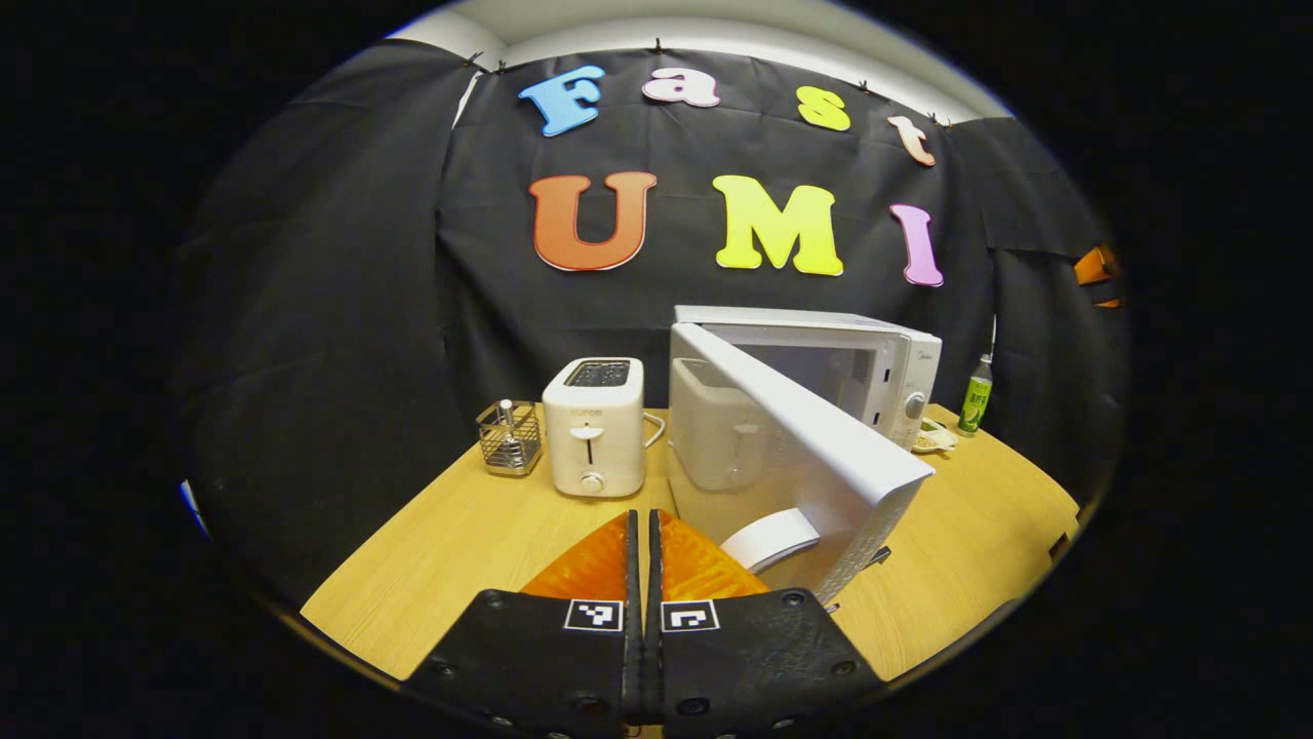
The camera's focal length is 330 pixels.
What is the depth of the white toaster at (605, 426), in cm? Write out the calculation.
Real size ≈ 11.3 cm
Edges: (545, 428), (642, 426)
Apparent size = √((642 − 545)² + (428 − 426)²) = 97 px
Depth = focal length × real size ÷ apparent size = 330 × 11.3 ÷ 97 = 38.4 cm
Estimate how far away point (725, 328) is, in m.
0.36
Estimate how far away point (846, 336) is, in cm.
37.1
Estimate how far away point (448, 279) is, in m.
0.65
